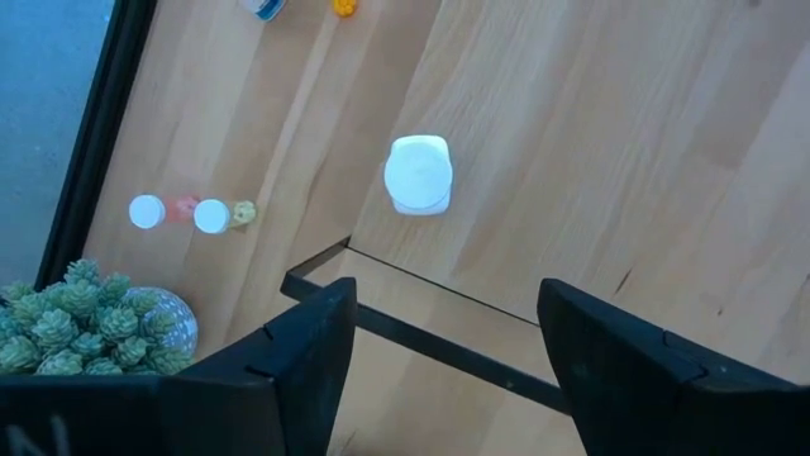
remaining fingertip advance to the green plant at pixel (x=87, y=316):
0.161 metres
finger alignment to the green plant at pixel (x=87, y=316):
left: 0.246 metres, down: 0.104 metres
